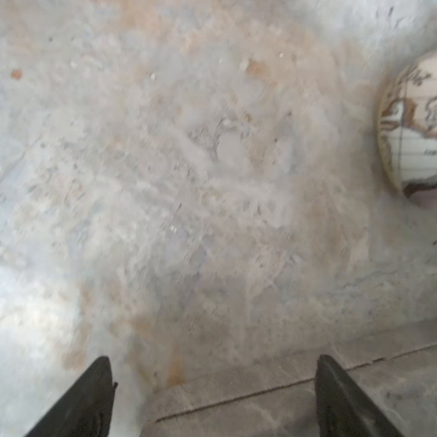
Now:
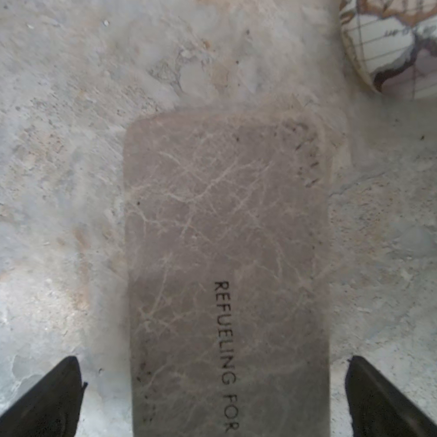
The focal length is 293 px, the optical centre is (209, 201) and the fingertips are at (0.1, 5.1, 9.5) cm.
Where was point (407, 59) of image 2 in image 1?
out of view
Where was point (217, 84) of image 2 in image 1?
[253, 158]
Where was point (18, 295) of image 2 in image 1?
[3, 348]
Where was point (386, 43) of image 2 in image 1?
[425, 160]
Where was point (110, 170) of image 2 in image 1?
[130, 226]
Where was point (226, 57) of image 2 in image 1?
[266, 133]
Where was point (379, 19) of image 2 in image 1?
[422, 137]
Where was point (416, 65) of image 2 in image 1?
out of view
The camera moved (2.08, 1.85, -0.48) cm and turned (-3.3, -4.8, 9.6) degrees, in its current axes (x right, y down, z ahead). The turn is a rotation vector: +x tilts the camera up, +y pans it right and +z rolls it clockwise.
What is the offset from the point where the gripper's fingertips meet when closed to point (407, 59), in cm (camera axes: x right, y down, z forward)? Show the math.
Match in image 1: out of view, so can't triangulate
Depth ≈ 10.3 cm
Right of the camera ≈ 7.0 cm
Down from the camera ≈ -4.7 cm
From the fingertips = (right, down, depth) - fingertips = (7.0, -4.7, 10.3) - (0.1, 5.1, 9.5) = (6.9, -9.8, 0.8) cm
Between the fingers? no
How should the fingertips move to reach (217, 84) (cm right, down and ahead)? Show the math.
Match in image 1: (253, 158)
Lens distortion: small
Corrected for the turn = (253, 158) rotated by (3.3, 4.8, -9.6) degrees = (270, 131)
Shift in x = 270 - 217 = 53 px
Pixels from centre = 270 - 209 = 61 px
Depth = (focal length * move right - pixels from centre * move ahead) / shift = (293 * 2.08 - 61 * (-0.48)) / 53 = (609.44 - (-29.28)) / 53 = 638.72 / 53 = 12.1 cm
Right of the camera ≈ 0.3 cm
Down from the camera ≈ -4.5 cm
From the fingertips = (right, down, depth) - fingertips = (0.3, -4.5, 12.1) - (0.1, 5.1, 9.5) = (0.2, -9.6, 2.6) cm
Between the fingers? no
